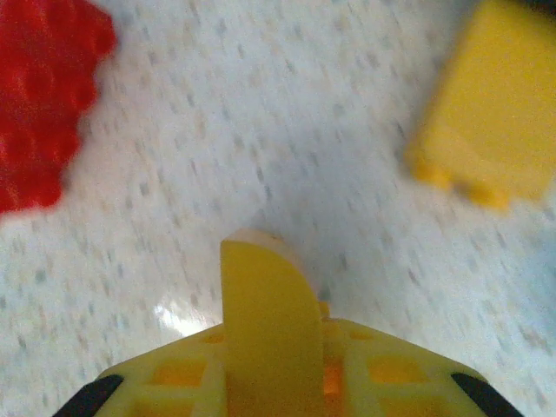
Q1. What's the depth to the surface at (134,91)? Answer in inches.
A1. Relative to the camera, the surface at (134,91) sits at a depth of 3.9 in.

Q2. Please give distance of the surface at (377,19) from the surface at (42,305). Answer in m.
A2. The straight-line distance between the surface at (377,19) and the surface at (42,305) is 0.139 m.

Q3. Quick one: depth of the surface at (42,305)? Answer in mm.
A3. The surface at (42,305) appears at a camera distance of 116 mm.

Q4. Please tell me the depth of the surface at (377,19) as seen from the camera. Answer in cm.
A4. The surface at (377,19) lies at roughly 9.0 cm from the camera.

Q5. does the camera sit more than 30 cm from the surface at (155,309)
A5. no

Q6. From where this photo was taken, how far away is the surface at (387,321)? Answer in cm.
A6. The depth of the surface at (387,321) is 10.3 cm.

